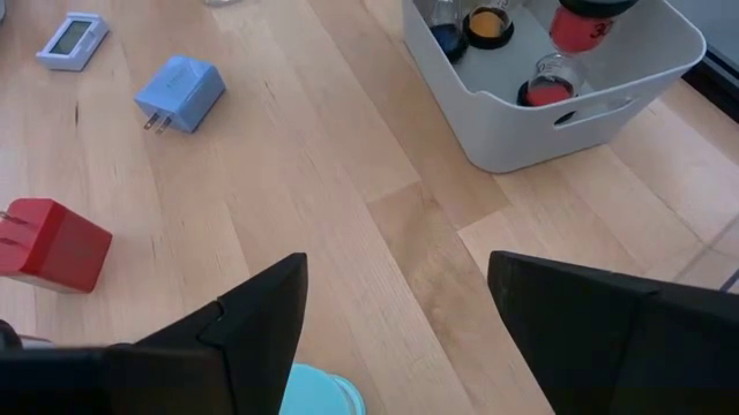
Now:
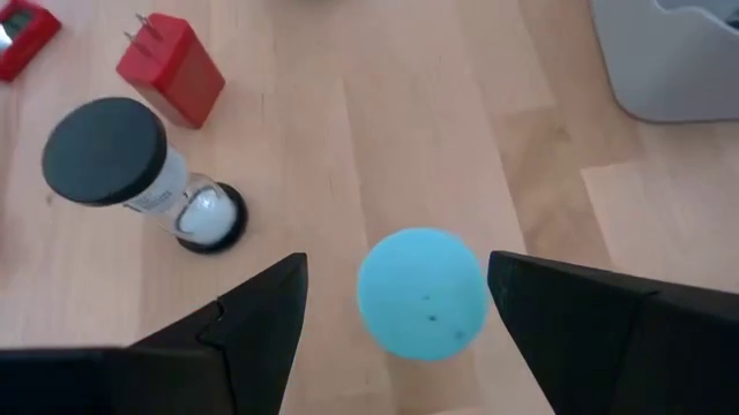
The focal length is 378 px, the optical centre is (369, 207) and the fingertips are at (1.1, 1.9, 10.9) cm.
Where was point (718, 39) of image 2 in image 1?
[512, 114]
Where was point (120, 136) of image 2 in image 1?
out of view
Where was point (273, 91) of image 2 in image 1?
[161, 233]
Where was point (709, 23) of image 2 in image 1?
[499, 103]
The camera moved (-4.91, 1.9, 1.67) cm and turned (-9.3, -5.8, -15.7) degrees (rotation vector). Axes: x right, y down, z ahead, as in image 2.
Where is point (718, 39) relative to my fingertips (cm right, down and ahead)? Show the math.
Same point in image 1: (512, 114)
Lens distortion: small
With the camera's turn undone = (512, 114) rotated by (9.3, 5.8, 15.7) degrees = (597, 93)
Parallax in x = 597 - 718 = -121 px
Pixels from centre = 597 - 369 = 228 px
Depth = (focal length * move right - pixels from centre * move ahead) / parallax = (378 * (-4.91) - 228 * 1.67) / (-121) = (-1855.98 - 380.76) / (-121) = -2236.74 / (-121) = 18.5 cm
Right of the camera ~ 17.3 cm
Down from the camera ~ -8.3 cm
Offset = (right, down, depth) - fingertips = (17.3, -8.3, 18.5) - (1.1, 1.9, 10.9) = (16.2, -10.2, 7.6) cm
Between the fingers? no
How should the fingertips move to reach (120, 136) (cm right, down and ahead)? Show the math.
Same point in image 1: out of view, so can't triangulate
Depth by eye ~ 14.5 cm
Right of the camera ~ -9.7 cm
Down from the camera ~ -2.8 cm
Offset = (right, down, depth) - fingertips = (-9.7, -2.8, 14.5) - (1.1, 1.9, 10.9) = (-10.8, -4.7, 3.6) cm
Between the fingers? no
